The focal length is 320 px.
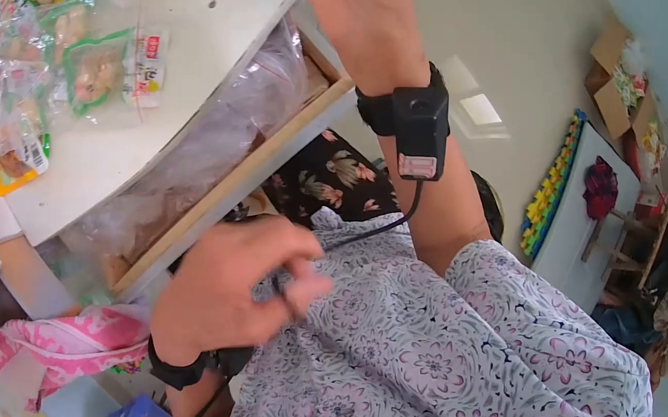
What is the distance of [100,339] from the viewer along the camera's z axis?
0.873 ft

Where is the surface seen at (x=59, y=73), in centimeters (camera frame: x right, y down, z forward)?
(-29.2, -14.0, 22.0)

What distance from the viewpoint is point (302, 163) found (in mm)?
419

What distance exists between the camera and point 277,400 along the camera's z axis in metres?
0.23

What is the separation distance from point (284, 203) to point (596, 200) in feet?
3.66

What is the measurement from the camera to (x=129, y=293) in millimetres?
330

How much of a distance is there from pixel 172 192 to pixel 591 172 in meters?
1.27

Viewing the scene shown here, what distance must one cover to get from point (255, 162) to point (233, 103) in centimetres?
8.3

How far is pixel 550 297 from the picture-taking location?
0.19 metres

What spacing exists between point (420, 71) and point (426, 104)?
0.04 meters

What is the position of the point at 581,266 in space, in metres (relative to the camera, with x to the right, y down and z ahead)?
(0.943, 0.241, 0.921)

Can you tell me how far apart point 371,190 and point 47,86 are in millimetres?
431

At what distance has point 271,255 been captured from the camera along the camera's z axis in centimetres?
19.7

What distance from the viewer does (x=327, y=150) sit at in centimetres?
42.0

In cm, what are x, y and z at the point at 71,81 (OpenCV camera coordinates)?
(-26.2, -12.3, 21.7)

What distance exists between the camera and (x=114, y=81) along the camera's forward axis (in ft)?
0.72

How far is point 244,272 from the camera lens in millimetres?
191
